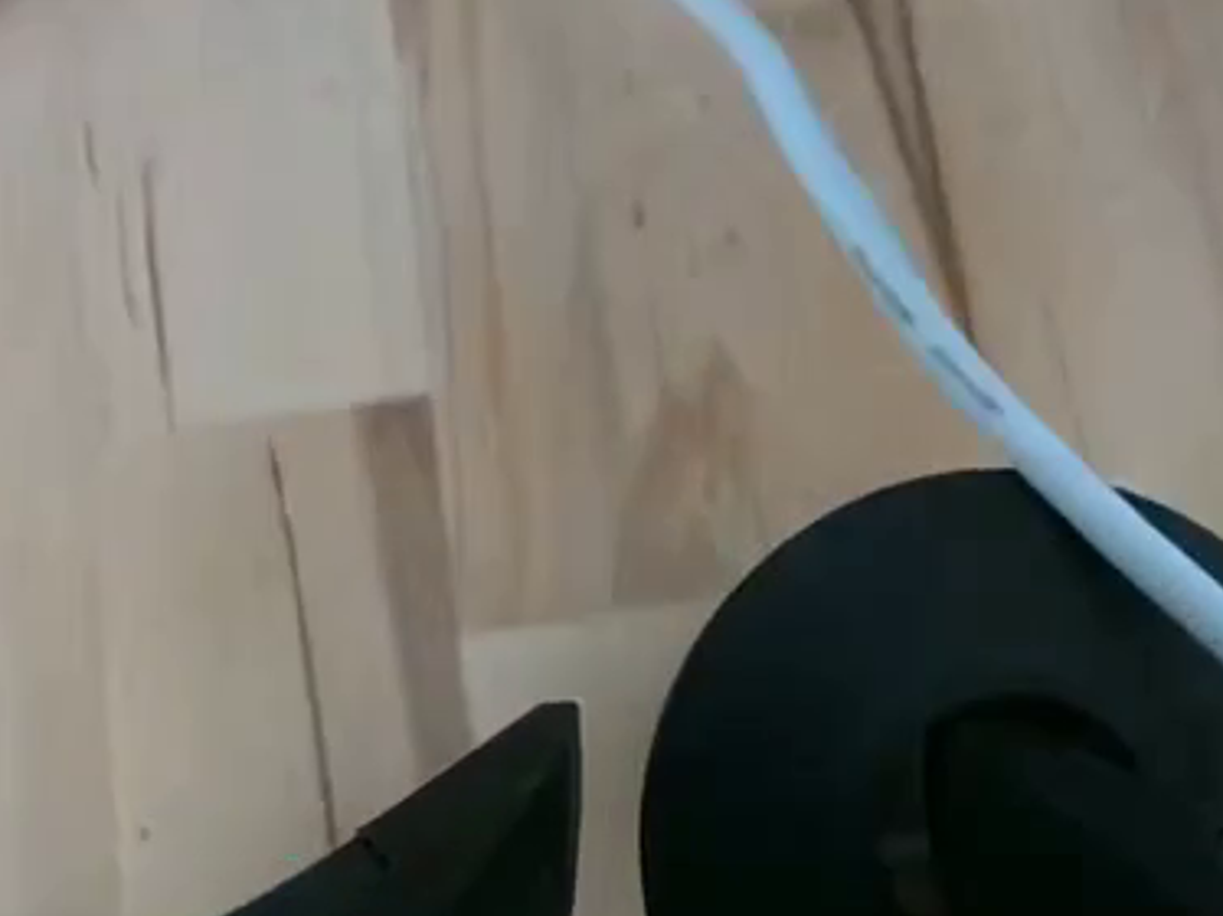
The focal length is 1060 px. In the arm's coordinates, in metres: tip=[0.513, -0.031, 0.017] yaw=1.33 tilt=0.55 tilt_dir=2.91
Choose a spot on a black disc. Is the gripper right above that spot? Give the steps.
Black disc: pixel (936, 603)
Where the gripper would land: (770, 748)
Error right in the picture ≈ 0.015 m
Error up in the picture ≈ 0.013 m
Picture right, in the arm's axes = (cos(yaw), sin(yaw)) = (cos(1.33), sin(1.33)) = (0.238, 0.971)
Picture up, in the arm's axes = (-sin(yaw), cos(yaw)) = (-0.971, 0.238)
Move = error right × picture right + error up × picture up = 0.015 × (0.238, 0.971) + 0.013 × (-0.971, 0.238) = (-0.009, 0.018) m
New position = tip + move = (0.513, -0.031) + (-0.009, 0.018) = (0.504, -0.013) m
Length of the move = √((-0.009)² + 0.018²) = 0.02012 m
Lined up (within 0.02 m)? 0.02012 ≥ 0.02, so no
